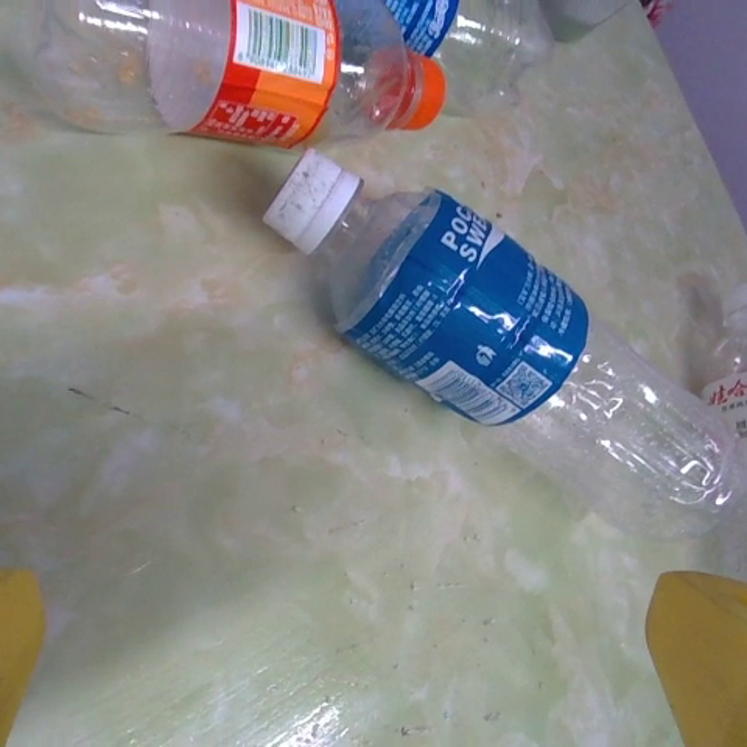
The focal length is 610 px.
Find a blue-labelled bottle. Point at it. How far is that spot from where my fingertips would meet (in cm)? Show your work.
Where the fingertips would meet: at (343, 564), depth ≈ 9.5 cm
Blue-labelled bottle: at (438, 294), depth ≈ 19.2 cm
Ahead = object depth - fingertip depth = 19.2 - 9.5 = 9.7 cm
Right of the fingertips ≈ 3.1 cm
Down from the fingertips ≈ -5.4 cm
Total distance = sqrt(ahead^2 + right^2 + down^2) = sqrt(9.7^2 + 3.1^2 + (-5.4)^2) = 11.5 cm
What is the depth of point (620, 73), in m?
0.467
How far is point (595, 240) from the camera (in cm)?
36.7
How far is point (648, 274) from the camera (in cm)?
39.2
